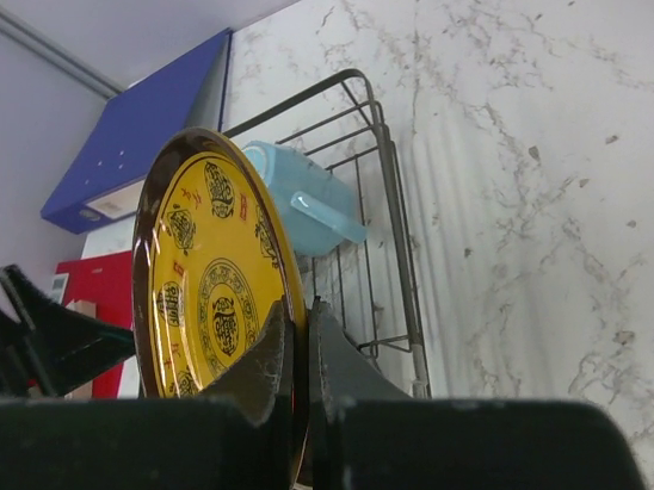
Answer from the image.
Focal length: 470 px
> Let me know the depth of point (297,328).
118 mm.
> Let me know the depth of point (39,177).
775 mm.
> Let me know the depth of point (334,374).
87 mm.
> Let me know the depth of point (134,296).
233 mm.
